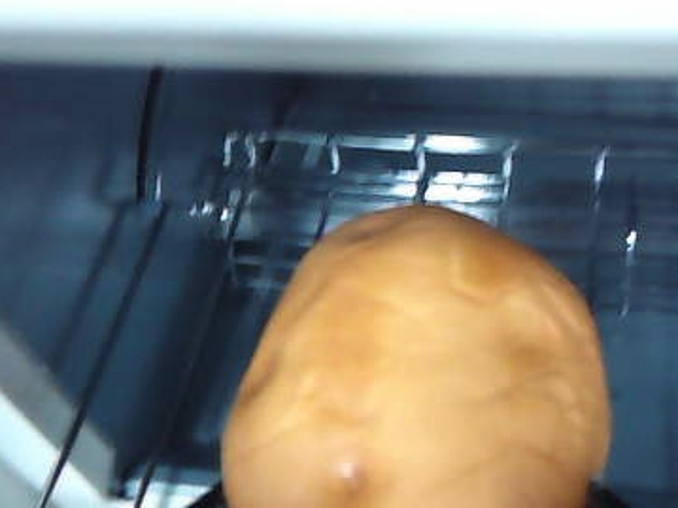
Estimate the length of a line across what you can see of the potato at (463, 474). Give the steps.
Actual size ≈ 5.3 cm
Opposite edges: (226, 496), (604, 462)
Apparent size = √((604 - 226)² + (496 - 462)²) = 380 px
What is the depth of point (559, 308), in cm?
12.3
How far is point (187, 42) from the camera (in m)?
0.080
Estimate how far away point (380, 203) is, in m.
0.282
